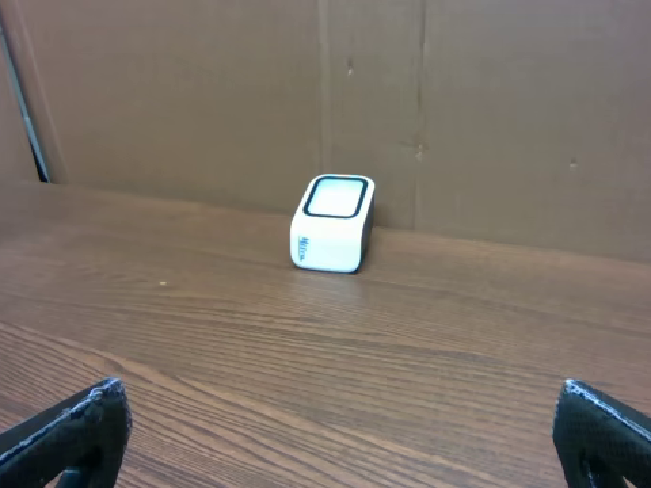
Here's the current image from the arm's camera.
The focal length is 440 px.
[request] Length of the straight line joining the scanner seen at (332, 224) and the brown cardboard wall seen at (520, 109)? I need it in centimeters. Reply in plain English.
[reply] Between the scanner seen at (332, 224) and the brown cardboard wall seen at (520, 109), the distance is 26.7 centimetres.
[request] Length of the straight line joining the point at (117, 330) and the point at (404, 29)? I need it in centimeters. Reply in plain English.
[reply] Between the point at (117, 330) and the point at (404, 29), the distance is 48.2 centimetres.
[request] Length of the straight line joining the point at (275, 419) and the point at (313, 254)? I need it in centimeters. Reply in plain English.
[reply] Between the point at (275, 419) and the point at (313, 254), the distance is 23.5 centimetres.
[request] Length of the straight line joining the point at (216, 401) and the point at (415, 415)? I need it in centimeters. Reply in plain English.
[reply] Between the point at (216, 401) and the point at (415, 415), the distance is 15.8 centimetres.
